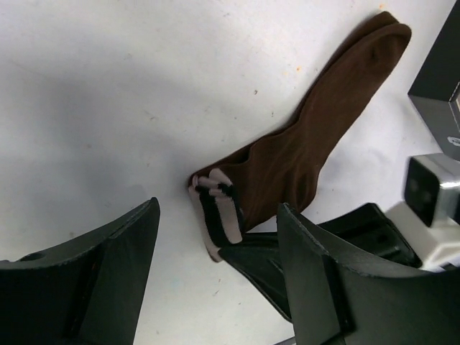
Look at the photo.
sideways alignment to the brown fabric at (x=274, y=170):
right by 42 millimeters
